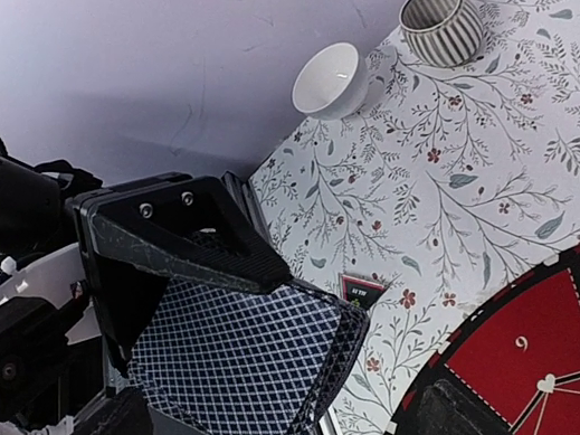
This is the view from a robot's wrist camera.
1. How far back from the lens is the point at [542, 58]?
0.339 m
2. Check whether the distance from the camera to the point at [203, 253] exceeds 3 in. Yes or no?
yes
